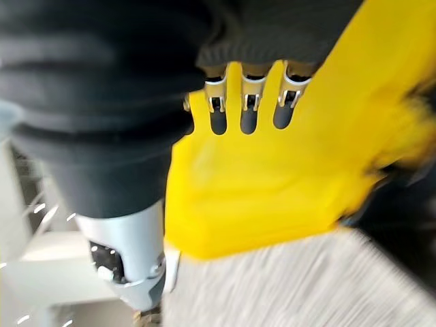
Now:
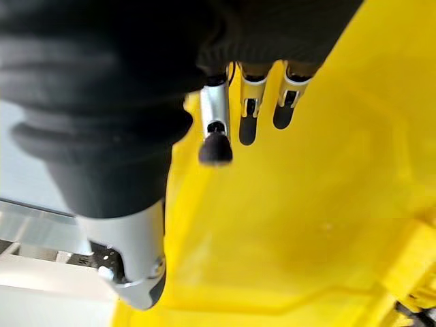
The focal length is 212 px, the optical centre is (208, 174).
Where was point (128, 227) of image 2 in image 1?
on the gripper
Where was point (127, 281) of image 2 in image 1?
on the gripper
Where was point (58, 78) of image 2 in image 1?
on the gripper
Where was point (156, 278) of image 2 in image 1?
on the gripper
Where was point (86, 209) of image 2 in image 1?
on the gripper
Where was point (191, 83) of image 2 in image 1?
on the gripper
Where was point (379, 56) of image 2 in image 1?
out of view
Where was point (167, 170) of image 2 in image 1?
on the gripper
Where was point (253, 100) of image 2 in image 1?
on the gripper
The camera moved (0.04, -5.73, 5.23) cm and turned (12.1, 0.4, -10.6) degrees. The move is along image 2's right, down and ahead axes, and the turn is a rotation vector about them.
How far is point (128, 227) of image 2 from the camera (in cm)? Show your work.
Same point in image 1: it moves with the camera, so can't triangulate
Depth by eye ~ 7.1 cm
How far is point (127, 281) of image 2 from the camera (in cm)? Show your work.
Same point in image 1: it moves with the camera, so can't triangulate
Depth by eye ~ 8.9 cm
